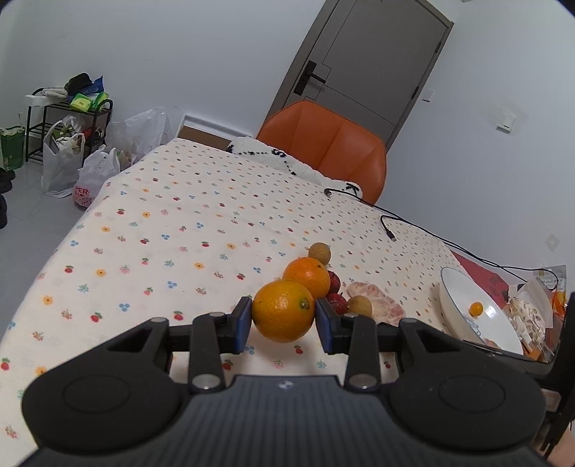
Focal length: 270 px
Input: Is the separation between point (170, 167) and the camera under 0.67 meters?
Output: Yes.
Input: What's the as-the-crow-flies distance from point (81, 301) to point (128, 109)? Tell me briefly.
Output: ~1.727 meters
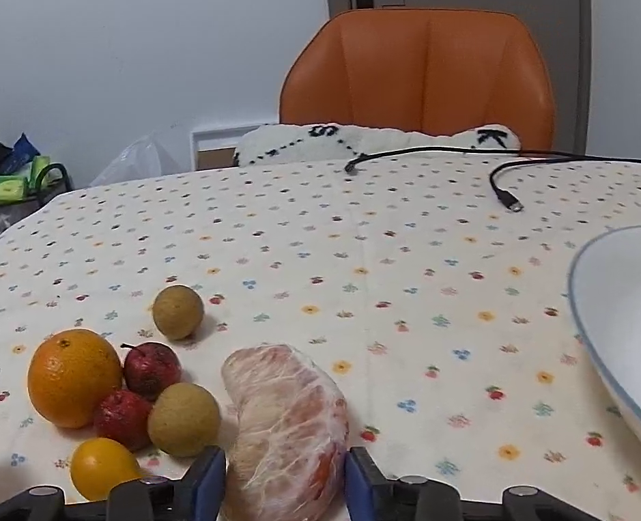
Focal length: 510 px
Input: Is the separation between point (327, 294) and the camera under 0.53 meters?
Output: Yes.
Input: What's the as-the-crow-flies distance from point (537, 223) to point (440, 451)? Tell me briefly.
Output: ~0.222 meters
